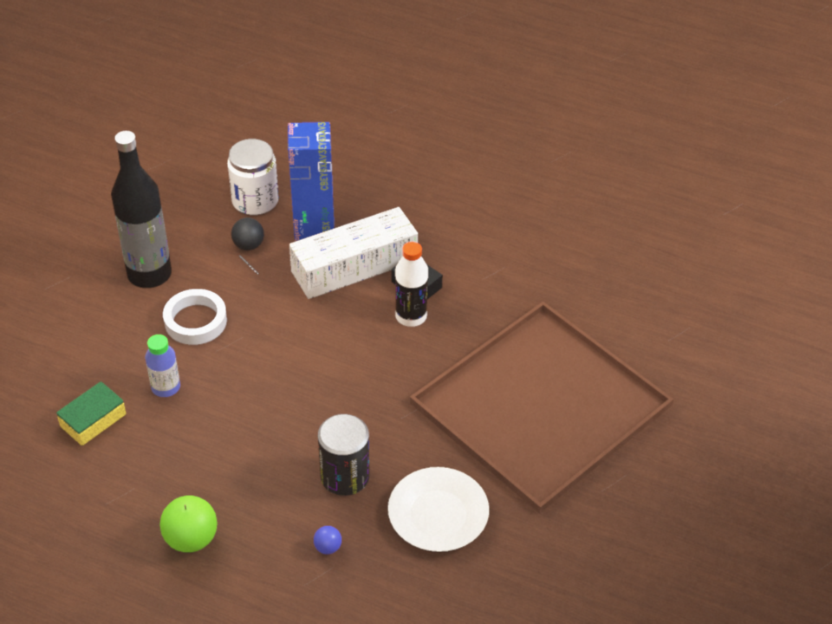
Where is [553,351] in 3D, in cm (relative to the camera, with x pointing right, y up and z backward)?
(22.4, -6.4, -232.4)

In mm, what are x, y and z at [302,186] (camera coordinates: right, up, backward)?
(-190, 209, -2386)

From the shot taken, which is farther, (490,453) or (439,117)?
(439,117)

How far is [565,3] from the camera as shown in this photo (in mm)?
2975

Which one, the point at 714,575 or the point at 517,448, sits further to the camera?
the point at 517,448

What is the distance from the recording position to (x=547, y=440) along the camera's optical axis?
2201 mm

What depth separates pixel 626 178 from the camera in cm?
261.2

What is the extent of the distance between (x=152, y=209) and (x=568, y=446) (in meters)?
0.76

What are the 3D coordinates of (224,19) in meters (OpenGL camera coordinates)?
(-0.391, 0.599, -2.922)

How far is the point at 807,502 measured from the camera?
83.98 inches

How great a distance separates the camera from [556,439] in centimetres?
220.2

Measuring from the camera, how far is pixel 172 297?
2.37 meters

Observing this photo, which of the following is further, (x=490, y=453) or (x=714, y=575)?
(x=490, y=453)

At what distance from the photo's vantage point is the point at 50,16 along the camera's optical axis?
2921 mm

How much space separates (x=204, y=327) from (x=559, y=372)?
580 mm

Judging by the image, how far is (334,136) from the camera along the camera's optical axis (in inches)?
105.54

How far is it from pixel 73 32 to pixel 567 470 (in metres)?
1.42

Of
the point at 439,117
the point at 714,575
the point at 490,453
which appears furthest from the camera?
the point at 439,117

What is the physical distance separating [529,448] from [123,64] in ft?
3.95

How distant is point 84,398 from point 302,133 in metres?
0.56

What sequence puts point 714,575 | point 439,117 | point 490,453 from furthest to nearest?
point 439,117
point 490,453
point 714,575

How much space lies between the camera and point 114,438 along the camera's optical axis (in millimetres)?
2197

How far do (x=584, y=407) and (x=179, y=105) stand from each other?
1.03 meters
